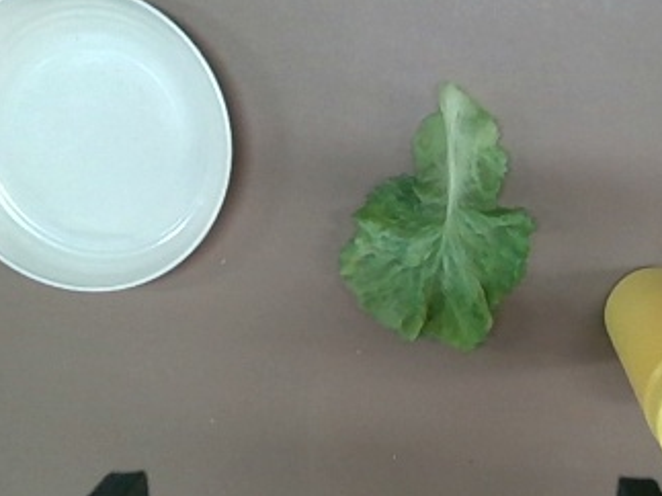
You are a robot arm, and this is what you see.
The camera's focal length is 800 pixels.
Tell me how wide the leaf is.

around 11.0 centimetres

